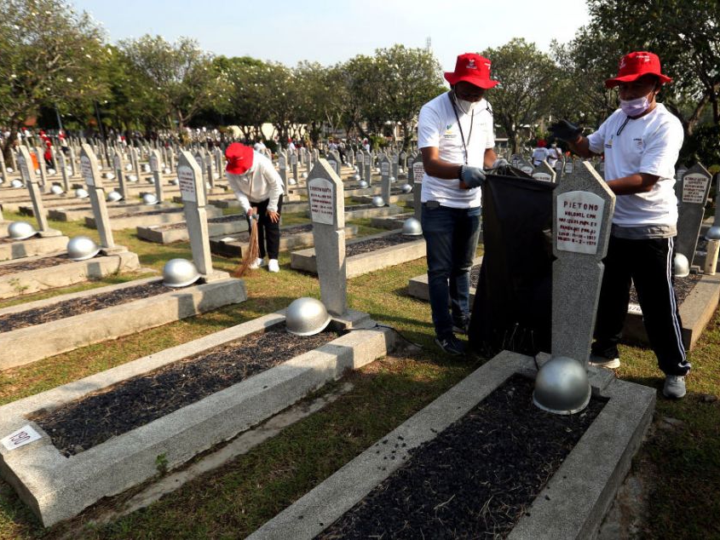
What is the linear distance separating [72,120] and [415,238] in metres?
41.4

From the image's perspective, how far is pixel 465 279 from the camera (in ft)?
15.1

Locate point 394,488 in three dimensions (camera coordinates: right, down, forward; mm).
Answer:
(173, 1109, 2509)

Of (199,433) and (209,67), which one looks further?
(209,67)

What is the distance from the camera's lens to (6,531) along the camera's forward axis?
2.57m

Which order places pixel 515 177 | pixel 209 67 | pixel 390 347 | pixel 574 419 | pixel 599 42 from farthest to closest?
pixel 209 67
pixel 599 42
pixel 390 347
pixel 515 177
pixel 574 419

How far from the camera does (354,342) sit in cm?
429

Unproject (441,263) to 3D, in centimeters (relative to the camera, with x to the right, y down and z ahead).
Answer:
(69, -5, 415)

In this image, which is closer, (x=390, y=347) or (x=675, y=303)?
(x=675, y=303)

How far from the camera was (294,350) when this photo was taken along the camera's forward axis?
14.1 feet

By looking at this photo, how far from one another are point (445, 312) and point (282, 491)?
6.98 ft

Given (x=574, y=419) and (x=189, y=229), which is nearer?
(x=574, y=419)

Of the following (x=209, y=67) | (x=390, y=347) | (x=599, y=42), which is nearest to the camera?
(x=390, y=347)

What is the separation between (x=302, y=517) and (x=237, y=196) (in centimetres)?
532

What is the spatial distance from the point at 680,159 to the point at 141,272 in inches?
664

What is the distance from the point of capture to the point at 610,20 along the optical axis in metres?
16.0

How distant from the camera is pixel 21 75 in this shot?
19.9m

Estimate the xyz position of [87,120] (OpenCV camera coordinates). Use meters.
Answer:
(-21.34, -11.71, 38.78)

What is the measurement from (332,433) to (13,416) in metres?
2.05

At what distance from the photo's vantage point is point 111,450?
2.85 metres

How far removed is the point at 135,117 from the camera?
3921 cm

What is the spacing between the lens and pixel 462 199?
3.98m

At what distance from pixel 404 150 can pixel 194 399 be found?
32.6 metres
